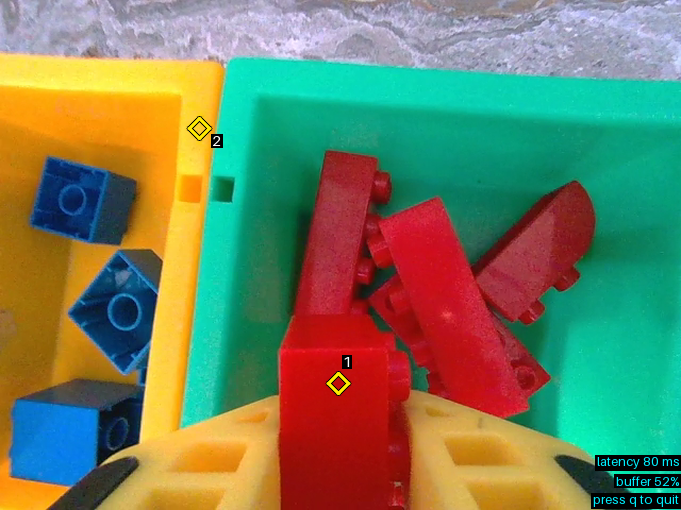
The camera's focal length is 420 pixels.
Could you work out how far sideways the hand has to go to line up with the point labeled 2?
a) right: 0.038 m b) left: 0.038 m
b

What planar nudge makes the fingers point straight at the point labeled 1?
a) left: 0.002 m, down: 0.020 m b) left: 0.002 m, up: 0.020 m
b

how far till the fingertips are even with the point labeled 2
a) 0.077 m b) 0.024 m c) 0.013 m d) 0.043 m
d

